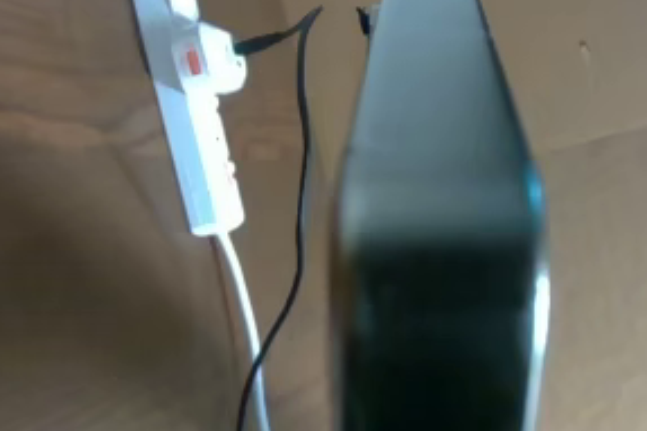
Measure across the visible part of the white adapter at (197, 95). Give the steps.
True size ≈ 6.3 cm
Edge pixels: (160, 105), (243, 84)
Size in pixels = sqrt((243 - 160)^2 + (105 - 84)^2) = 86 px
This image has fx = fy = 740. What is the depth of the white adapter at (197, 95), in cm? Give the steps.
Distance = focal length * true size / size in pixels = 740 * 6.3 / 86 = 54.2 cm
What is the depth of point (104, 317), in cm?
41.6
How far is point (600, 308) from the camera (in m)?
0.94
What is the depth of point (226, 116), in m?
0.68
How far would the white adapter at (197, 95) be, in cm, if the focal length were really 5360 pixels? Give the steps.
Distance = focal length * true size / size in pixels = 5360 * 6.3 / 86 = 392.7 cm
